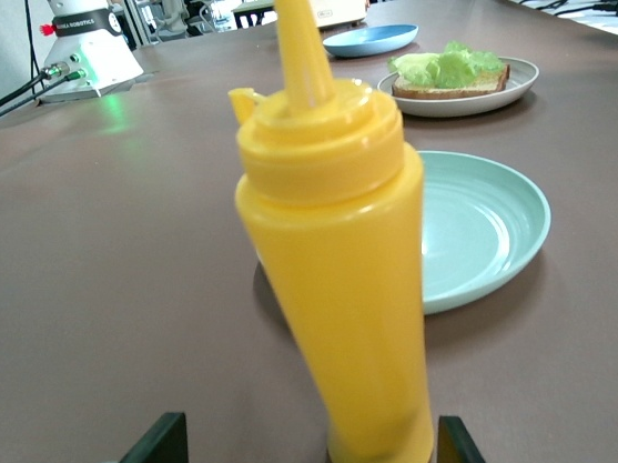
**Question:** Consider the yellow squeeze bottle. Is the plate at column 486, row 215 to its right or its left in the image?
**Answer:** right

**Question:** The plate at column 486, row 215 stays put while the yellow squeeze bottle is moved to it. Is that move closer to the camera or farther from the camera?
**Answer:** farther

